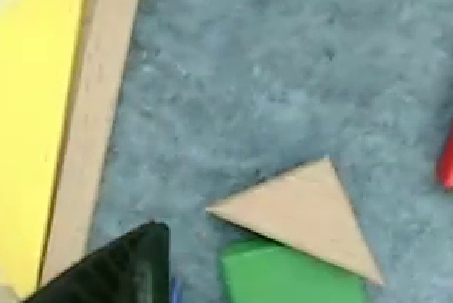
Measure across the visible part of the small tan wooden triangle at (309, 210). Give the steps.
Physical size ≈ 2.4 cm
Endpoints: (293, 248), (330, 162)
Size in pixels = √((330 - 293)² + (248 - 162)²) = 94 px
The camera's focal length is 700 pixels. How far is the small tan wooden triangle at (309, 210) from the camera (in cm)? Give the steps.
Depth = focal length · physical size / size in pixels = 700 · 2.4 / 94 = 17.9 cm
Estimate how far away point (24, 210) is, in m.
0.18
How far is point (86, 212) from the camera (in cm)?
18.2
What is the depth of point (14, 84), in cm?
16.9
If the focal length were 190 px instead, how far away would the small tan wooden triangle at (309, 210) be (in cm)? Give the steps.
Depth = focal length · physical size / size in pixels = 190 · 2.4 / 94 = 4.9 cm
